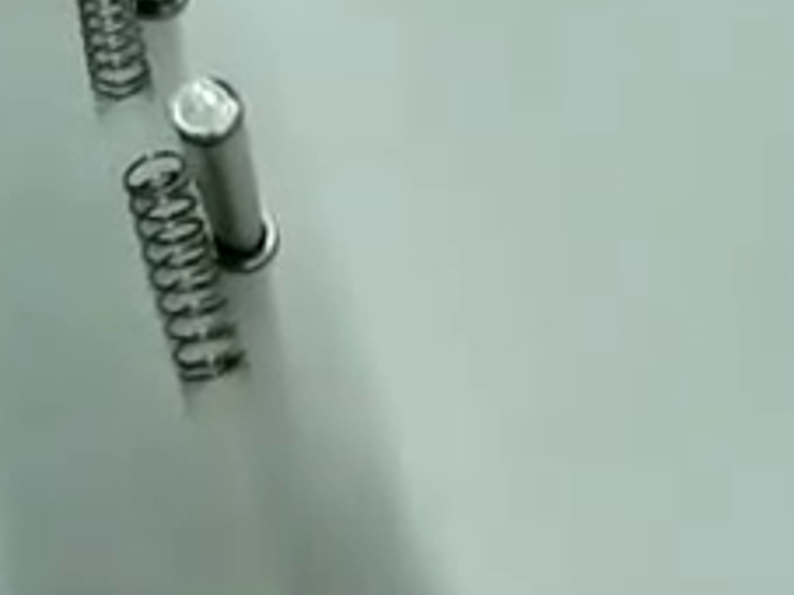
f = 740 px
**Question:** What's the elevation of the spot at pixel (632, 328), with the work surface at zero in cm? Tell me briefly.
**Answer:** Its height is 0.0 cm.

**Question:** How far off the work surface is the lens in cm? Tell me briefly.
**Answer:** The camera is at 15.8 cm.

